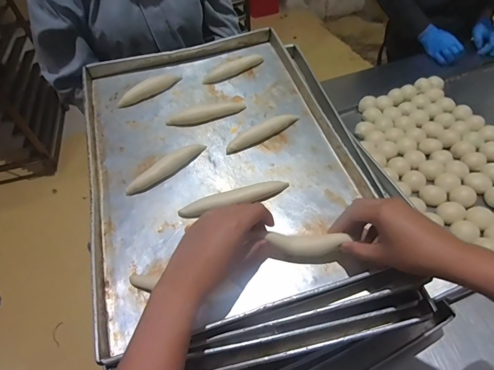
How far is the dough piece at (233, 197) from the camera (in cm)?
46.8
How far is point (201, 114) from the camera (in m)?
0.549
